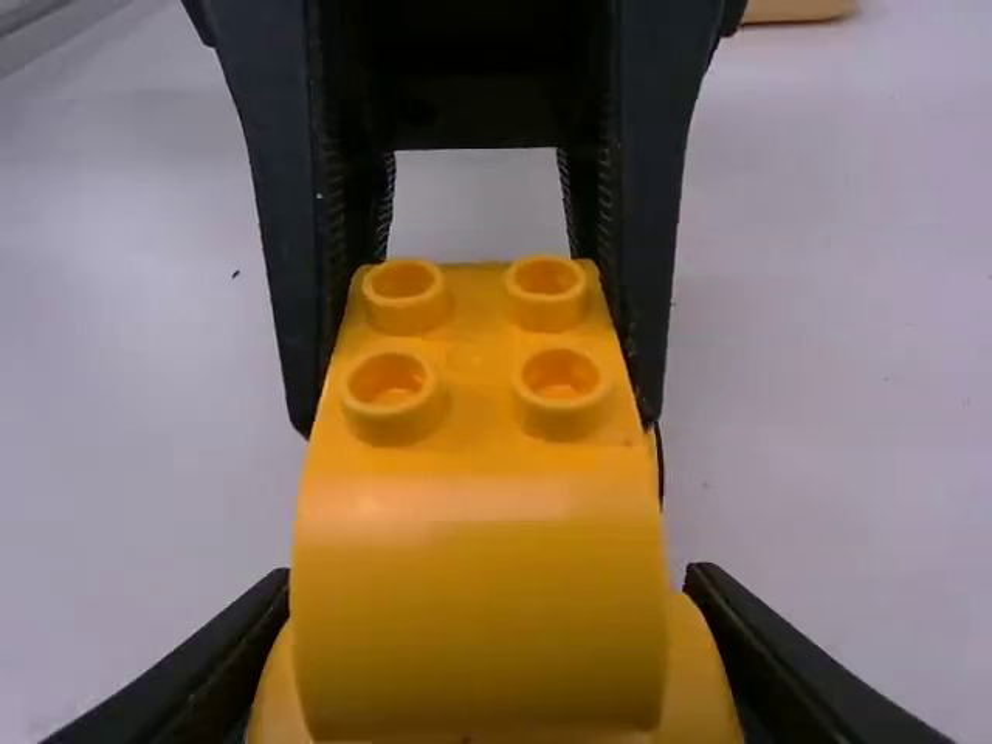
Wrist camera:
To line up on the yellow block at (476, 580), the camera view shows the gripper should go up.
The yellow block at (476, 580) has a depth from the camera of 5.4 centimetres.
